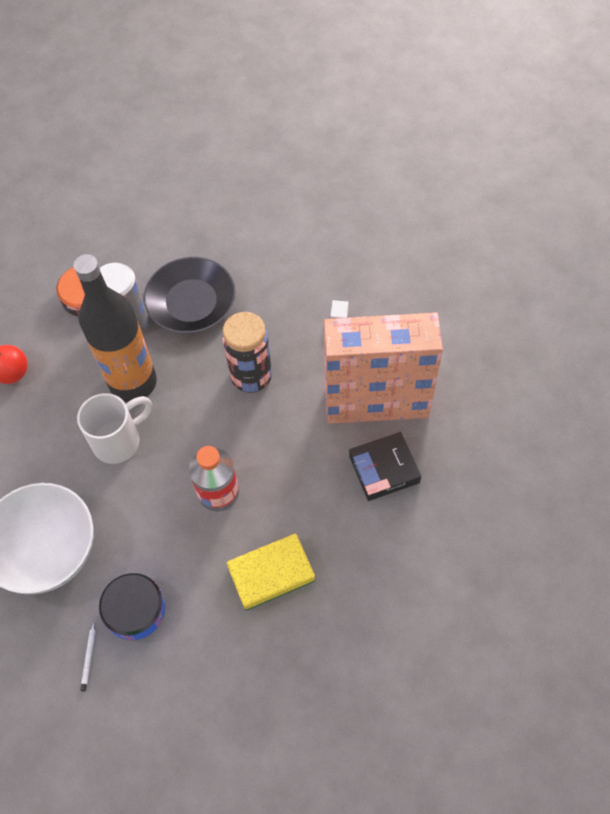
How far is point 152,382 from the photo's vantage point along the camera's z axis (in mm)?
1380

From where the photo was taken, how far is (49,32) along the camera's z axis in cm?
177.9

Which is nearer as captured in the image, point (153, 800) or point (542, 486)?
point (153, 800)

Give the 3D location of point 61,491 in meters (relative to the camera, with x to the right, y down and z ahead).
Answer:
(-0.342, 0.119, 1.265)

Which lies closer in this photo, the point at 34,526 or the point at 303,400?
the point at 34,526

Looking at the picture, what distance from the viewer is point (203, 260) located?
4.865 ft

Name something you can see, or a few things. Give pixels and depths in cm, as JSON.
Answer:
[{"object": "mug", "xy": [106, 421], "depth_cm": 136.1}, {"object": "bottle", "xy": [113, 335], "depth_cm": 122.2}]

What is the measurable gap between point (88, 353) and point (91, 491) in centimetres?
23.9

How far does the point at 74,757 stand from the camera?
1.15m

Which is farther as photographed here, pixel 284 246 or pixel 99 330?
pixel 284 246

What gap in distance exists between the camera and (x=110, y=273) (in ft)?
4.43

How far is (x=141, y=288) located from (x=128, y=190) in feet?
0.71

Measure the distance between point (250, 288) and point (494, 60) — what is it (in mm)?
684

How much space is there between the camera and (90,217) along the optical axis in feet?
5.11

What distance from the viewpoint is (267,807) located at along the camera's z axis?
111.5 centimetres

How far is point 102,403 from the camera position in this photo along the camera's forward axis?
1.31 meters

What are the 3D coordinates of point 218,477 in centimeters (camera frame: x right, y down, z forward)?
(-11.7, 9.5, 121.8)

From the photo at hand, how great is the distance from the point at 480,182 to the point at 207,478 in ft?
2.44
